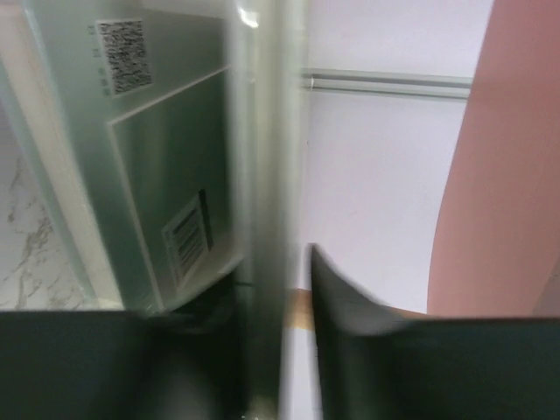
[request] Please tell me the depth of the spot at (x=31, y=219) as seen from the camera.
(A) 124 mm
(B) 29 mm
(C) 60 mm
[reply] A
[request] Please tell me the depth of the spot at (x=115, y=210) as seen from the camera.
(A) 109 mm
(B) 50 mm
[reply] A
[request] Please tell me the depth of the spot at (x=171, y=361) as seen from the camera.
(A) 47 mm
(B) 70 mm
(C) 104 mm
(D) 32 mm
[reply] A
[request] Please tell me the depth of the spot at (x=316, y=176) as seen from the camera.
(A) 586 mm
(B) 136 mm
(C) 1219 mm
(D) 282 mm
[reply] A
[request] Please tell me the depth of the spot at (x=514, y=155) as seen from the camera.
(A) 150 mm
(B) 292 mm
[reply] A
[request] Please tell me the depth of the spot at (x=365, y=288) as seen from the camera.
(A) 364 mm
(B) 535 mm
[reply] B
